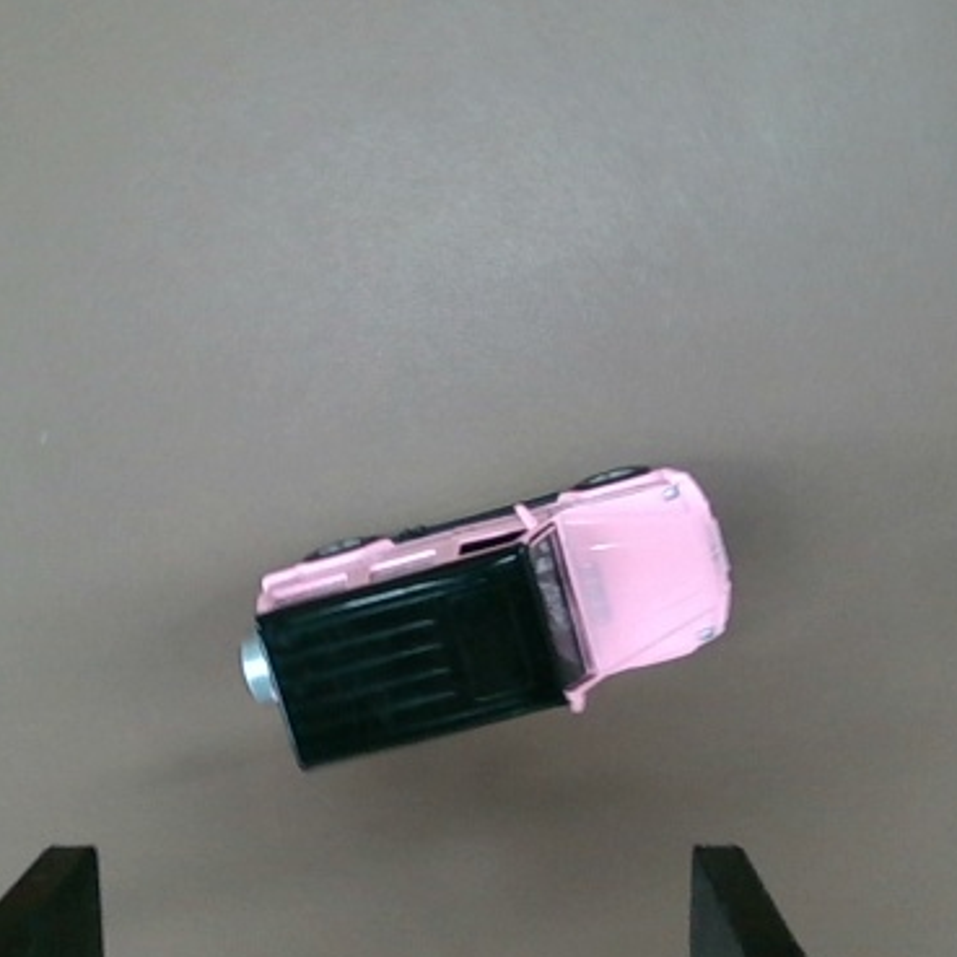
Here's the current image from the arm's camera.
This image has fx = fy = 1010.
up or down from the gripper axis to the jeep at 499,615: up
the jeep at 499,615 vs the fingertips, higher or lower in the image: higher
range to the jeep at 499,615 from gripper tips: 9.2 cm
